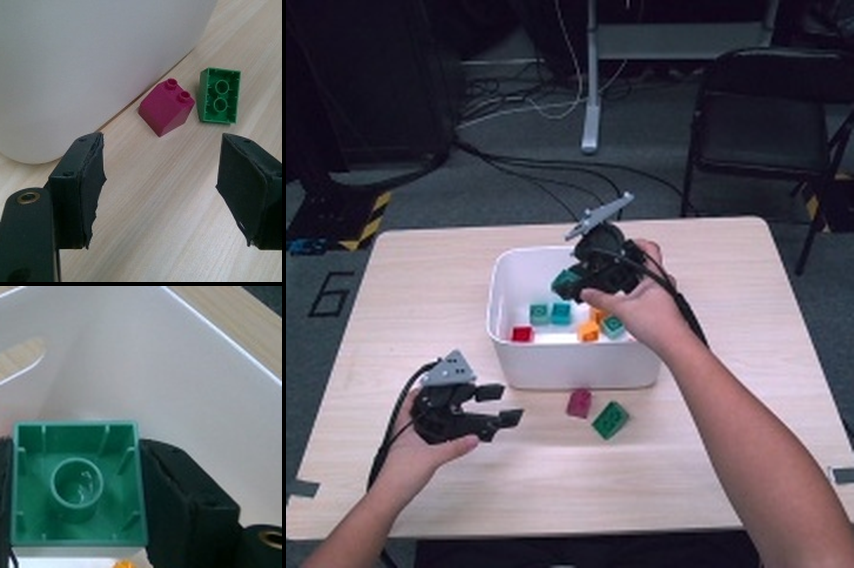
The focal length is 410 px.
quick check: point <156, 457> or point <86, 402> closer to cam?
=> point <156, 457>
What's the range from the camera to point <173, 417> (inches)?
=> around 10.2 inches
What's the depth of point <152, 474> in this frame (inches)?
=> around 3.6 inches
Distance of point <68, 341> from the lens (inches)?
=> around 9.8 inches
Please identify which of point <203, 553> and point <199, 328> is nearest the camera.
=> point <203, 553>
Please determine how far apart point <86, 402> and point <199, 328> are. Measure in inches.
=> around 4.5 inches
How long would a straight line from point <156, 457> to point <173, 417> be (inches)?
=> around 6.6 inches
